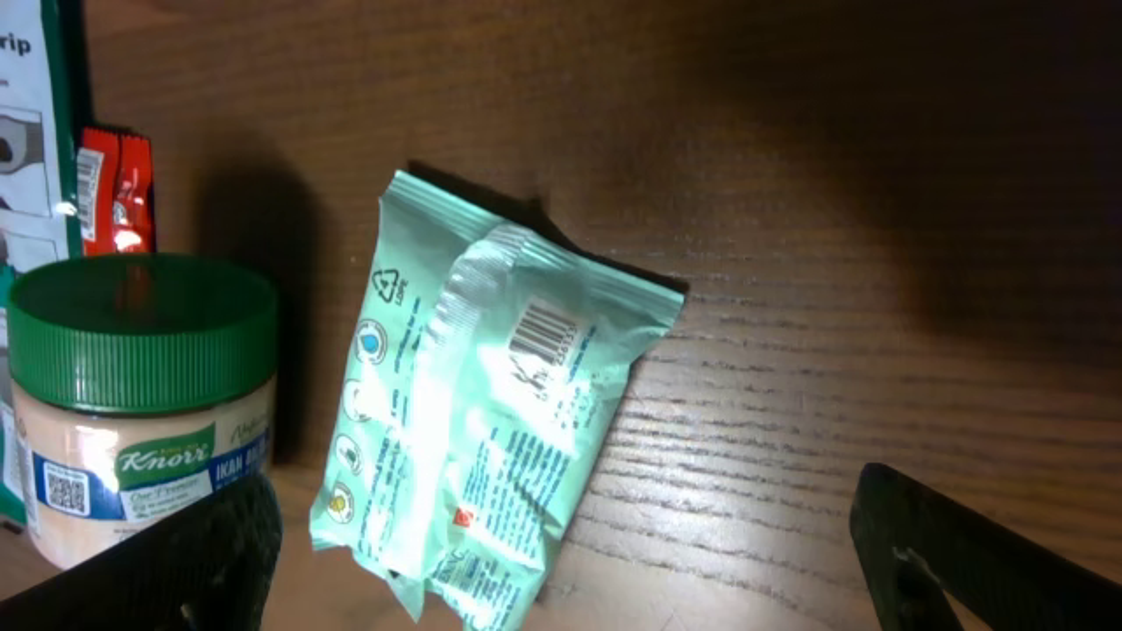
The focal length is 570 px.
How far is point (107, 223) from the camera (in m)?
0.21
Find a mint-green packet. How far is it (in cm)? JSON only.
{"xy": [493, 421], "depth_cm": 14.8}
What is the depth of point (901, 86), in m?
0.11
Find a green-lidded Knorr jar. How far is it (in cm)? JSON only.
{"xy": [142, 412], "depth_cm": 15.0}
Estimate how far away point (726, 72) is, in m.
0.13
